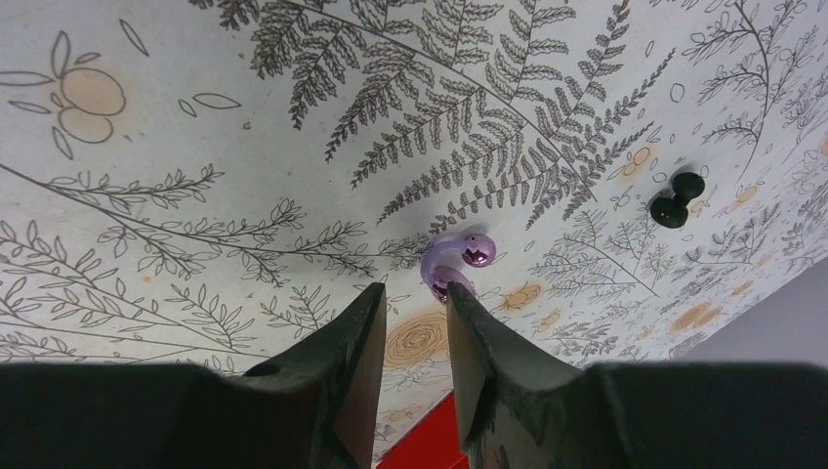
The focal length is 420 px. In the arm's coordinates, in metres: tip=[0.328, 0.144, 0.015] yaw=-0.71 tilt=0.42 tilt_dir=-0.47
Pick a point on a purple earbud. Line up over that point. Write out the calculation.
Purple earbud: pixel (476, 248)
Spot straight below the gripper: (402, 267)
Error right in the picture ≈ 0.029 m
Error up in the picture ≈ 0.001 m
Picture right, in the arm's axes = (cos(yaw), sin(yaw)) = (cos(-0.71), sin(-0.71)) = (0.758, -0.652)
Picture up, in the arm's axes = (-sin(yaw), cos(yaw)) = (0.652, 0.758)
Move = error right × picture right + error up × picture up = 0.029 × (0.758, -0.652) + 0.001 × (0.652, 0.758) = (0.023, -0.018) m
New position = tip + move = (0.328, 0.144) + (0.023, -0.018) = (0.351, 0.126) m
Distance to move = √(0.023² + (-0.018)²) = 0.029 m
Lined up before moving (within 0.02 m)? 0.029 ≥ 0.02, so no
